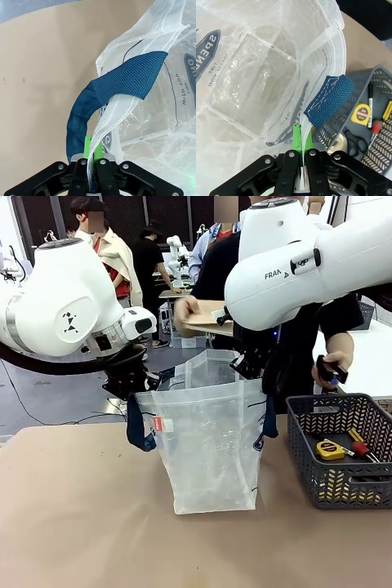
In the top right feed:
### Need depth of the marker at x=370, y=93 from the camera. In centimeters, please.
approximately 38.3 cm

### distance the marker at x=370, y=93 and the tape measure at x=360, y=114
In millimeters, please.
approximately 64 mm

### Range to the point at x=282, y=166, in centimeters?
approximately 9.0 cm

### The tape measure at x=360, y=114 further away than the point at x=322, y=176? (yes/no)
yes

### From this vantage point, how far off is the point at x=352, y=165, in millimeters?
approximately 87 mm

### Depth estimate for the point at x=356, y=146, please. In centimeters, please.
approximately 39.8 cm

